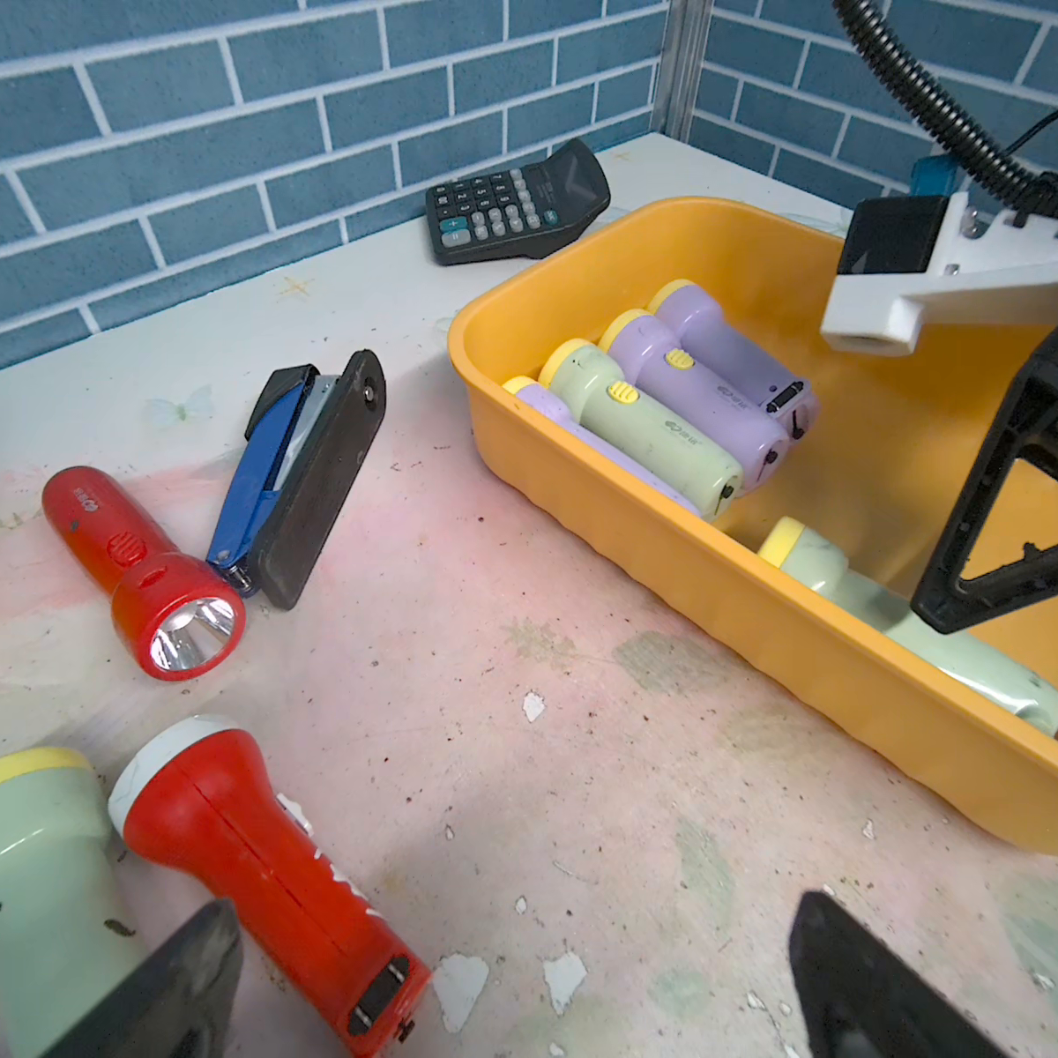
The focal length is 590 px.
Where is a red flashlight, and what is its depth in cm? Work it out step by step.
Location: (264, 871)
Endpoints: (143, 748), (417, 1003)
Apparent span = sqrt((417 - 143)**2 + (1003 - 748)**2) = 374 px
True span ~ 11.7 cm
Distance from the camera = focal length * true span / apparent span = 590 * 11.7 / 374 = 18.5 cm
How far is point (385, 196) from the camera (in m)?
0.530
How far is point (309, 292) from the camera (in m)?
0.455
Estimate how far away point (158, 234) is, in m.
0.439
